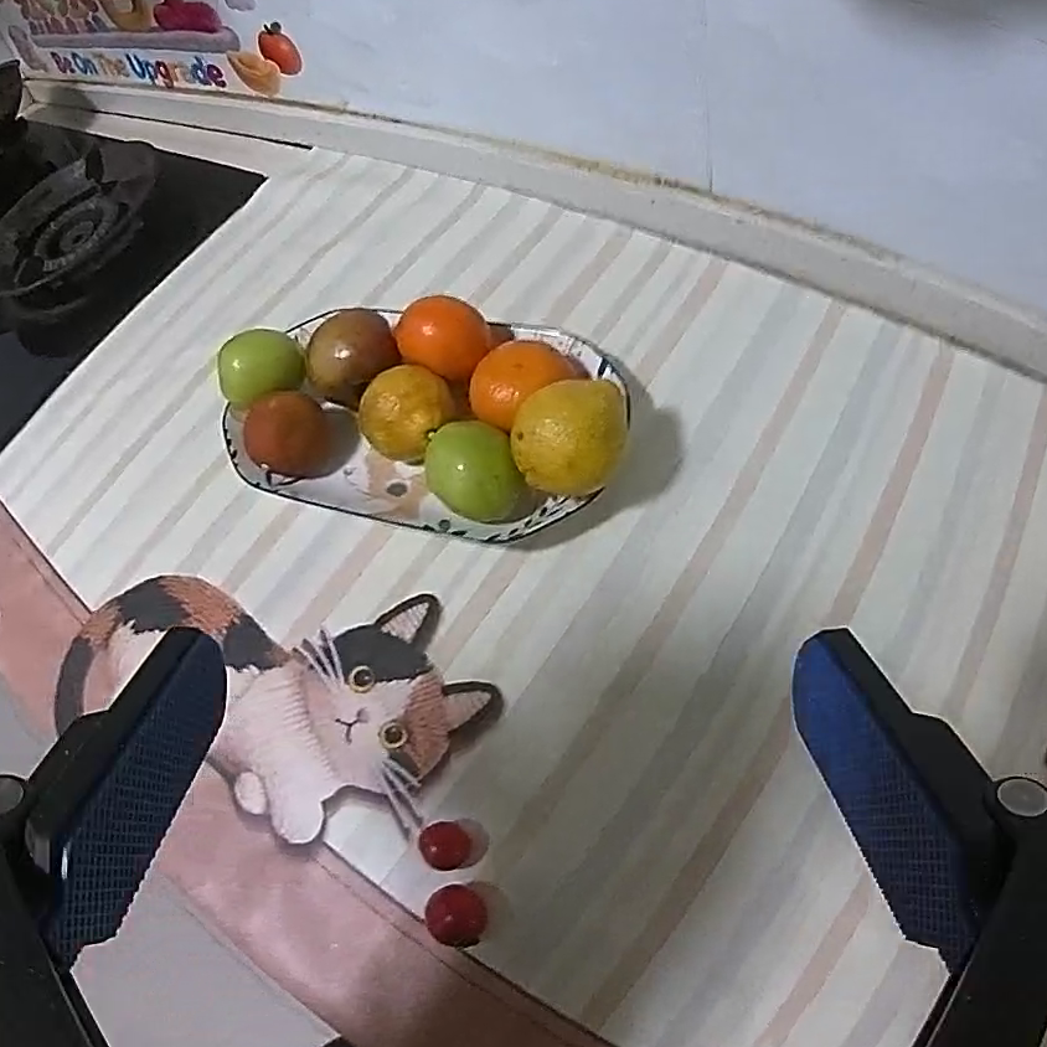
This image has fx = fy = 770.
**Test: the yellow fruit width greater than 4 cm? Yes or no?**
Yes

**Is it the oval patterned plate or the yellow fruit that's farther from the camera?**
The oval patterned plate

